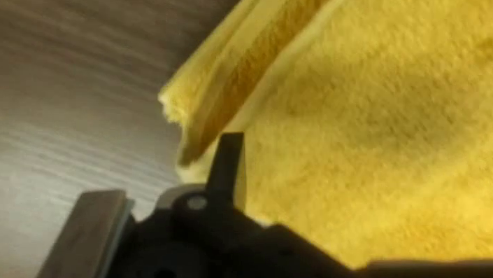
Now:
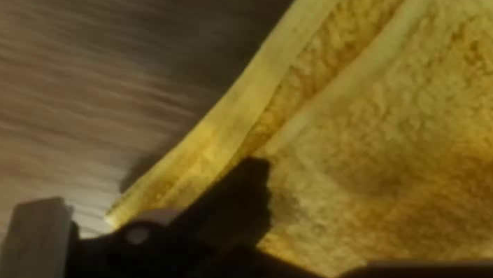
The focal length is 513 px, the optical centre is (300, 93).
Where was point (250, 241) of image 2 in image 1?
on the gripper
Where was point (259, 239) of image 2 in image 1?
on the gripper
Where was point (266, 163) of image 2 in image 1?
moved
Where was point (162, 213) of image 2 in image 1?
on the gripper
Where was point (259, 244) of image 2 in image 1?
on the gripper
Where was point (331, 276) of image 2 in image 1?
on the gripper
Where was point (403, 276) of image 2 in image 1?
on the gripper
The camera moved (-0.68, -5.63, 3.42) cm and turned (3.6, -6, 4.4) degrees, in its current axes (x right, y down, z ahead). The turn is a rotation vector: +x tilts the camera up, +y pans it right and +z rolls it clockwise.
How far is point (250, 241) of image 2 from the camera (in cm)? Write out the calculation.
Match in image 1: it moves with the camera, so can't triangulate
Depth ~ 9.4 cm
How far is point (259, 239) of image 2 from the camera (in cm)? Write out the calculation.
Match in image 1: it moves with the camera, so can't triangulate
Depth ~ 9.3 cm
